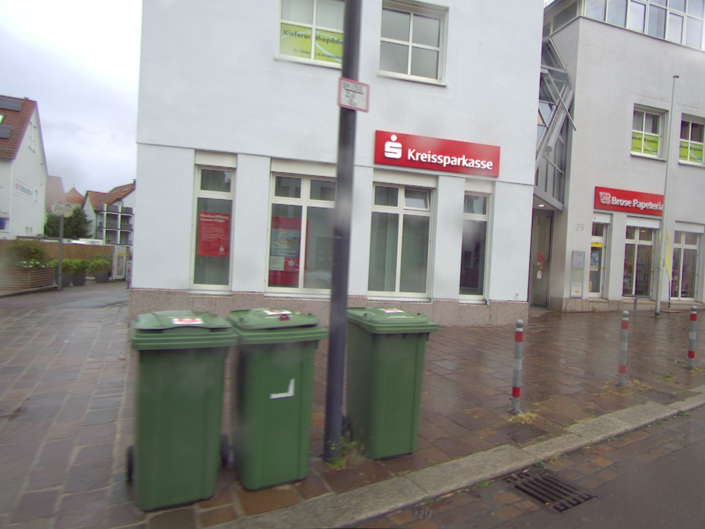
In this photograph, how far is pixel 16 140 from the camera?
3545cm

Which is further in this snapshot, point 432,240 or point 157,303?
point 432,240

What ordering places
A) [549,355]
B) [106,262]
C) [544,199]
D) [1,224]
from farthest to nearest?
[1,224], [106,262], [549,355], [544,199]

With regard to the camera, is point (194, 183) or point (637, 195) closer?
point (194, 183)

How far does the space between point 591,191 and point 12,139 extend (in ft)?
137

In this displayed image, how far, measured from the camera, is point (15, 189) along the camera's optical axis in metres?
36.0

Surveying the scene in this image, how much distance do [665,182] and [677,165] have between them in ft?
2.80

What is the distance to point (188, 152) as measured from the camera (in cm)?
832

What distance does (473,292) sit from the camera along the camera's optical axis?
9.95 meters

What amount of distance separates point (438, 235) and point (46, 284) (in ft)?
45.9

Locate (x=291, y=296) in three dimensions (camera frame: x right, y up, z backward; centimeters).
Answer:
(-125, -64, -892)

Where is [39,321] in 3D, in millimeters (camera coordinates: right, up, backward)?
(-5602, -980, -7830)

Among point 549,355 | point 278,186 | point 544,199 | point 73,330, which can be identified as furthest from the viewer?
point 549,355

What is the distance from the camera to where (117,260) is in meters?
24.4

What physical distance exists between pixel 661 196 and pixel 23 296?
18.2 m

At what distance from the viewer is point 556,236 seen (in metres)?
13.5

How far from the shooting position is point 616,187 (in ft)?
45.1

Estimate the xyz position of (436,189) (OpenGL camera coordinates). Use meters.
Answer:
(1.84, 1.56, -9.44)

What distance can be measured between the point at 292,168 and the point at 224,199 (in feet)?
5.04

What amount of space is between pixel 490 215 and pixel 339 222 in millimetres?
7385

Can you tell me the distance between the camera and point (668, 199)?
570 inches

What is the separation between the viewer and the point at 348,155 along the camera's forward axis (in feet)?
10.3

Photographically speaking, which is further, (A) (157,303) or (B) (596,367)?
(B) (596,367)
